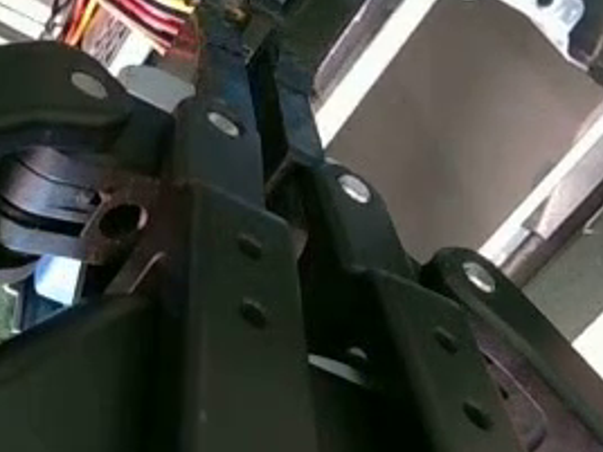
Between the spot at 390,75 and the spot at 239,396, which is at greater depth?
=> the spot at 390,75
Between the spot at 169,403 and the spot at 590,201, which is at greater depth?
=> the spot at 590,201
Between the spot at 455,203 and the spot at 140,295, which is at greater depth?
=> the spot at 455,203
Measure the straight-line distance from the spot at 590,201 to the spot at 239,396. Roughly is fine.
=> 12 cm
